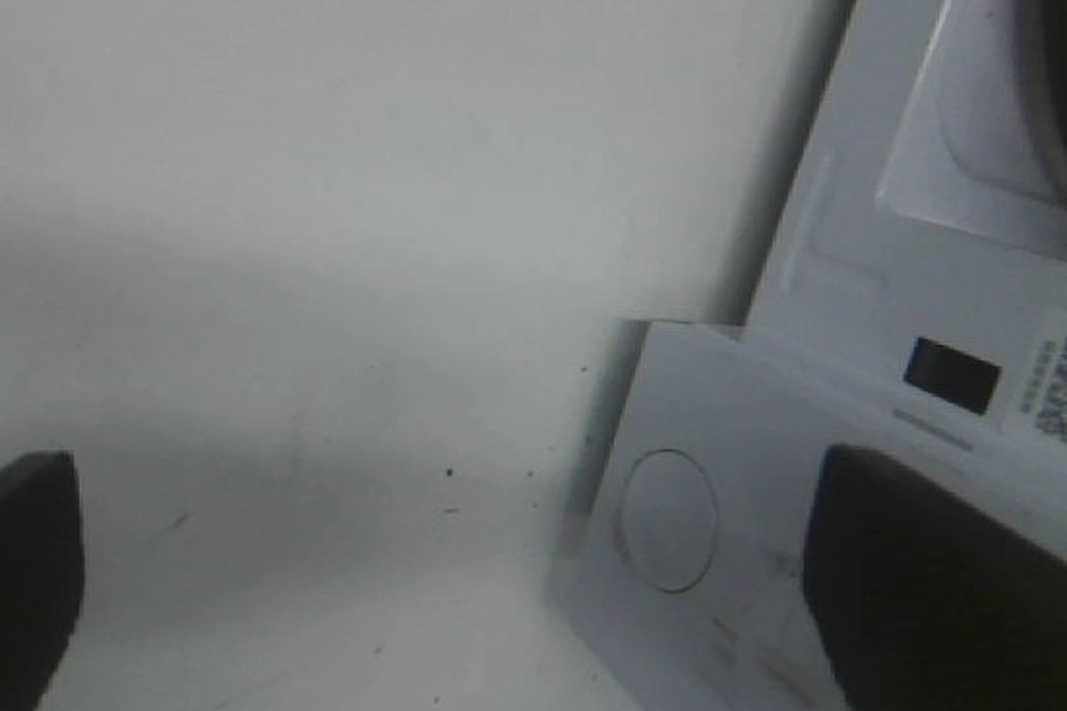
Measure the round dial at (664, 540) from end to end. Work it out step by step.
Physical span ~ 3.7 cm
Edge pixels: (659, 590), (674, 449)
Apparent span = sqrt((674 - 659)**2 + (590 - 449)**2) = 142 px
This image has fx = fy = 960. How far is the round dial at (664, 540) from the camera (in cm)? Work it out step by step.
Depth = focal length * physical span / apparent span = 960 * 3.7 / 142 = 25.0 cm
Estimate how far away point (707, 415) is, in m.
0.252
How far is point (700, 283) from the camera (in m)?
0.302
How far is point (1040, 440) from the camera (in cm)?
18.5
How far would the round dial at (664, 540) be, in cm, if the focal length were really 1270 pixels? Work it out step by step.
Depth = focal length * physical span / apparent span = 1270 * 3.7 / 142 = 33.1 cm
